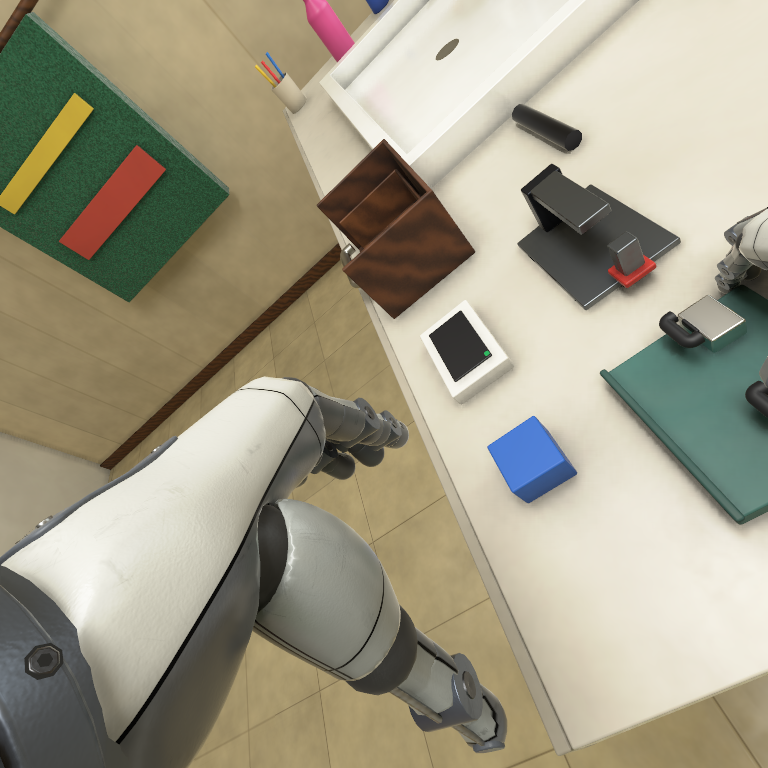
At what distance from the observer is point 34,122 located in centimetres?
168.3

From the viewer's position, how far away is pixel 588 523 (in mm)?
346

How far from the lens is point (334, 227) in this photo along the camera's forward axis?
34.02 inches

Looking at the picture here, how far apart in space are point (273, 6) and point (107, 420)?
253.9cm

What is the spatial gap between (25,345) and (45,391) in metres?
0.350

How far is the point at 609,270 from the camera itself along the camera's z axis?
0.414 m

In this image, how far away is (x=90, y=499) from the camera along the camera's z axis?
0.265 feet

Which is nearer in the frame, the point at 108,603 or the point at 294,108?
the point at 108,603

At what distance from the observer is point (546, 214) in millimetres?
485

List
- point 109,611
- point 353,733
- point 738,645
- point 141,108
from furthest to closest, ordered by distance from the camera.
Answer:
point 141,108 > point 353,733 > point 738,645 > point 109,611

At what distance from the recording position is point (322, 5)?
1.163 metres

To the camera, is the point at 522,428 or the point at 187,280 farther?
the point at 187,280

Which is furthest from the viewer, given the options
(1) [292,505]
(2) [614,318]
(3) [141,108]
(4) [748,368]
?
(3) [141,108]

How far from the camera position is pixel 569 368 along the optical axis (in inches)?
16.43

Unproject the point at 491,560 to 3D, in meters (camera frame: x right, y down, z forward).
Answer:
(0.092, 0.152, 0.379)

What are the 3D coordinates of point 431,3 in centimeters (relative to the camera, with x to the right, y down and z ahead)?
(11.9, -95.3, 110.4)

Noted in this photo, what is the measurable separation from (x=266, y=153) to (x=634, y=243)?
84.87 inches

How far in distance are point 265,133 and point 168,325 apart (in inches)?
47.87

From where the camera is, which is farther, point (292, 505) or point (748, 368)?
point (748, 368)

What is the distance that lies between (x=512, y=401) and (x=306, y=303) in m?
2.279

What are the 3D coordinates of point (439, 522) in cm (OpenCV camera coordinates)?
(17.5, 43.8, 139.3)

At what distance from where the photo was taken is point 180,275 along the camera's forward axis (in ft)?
7.919

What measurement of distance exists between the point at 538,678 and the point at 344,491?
1.425 m
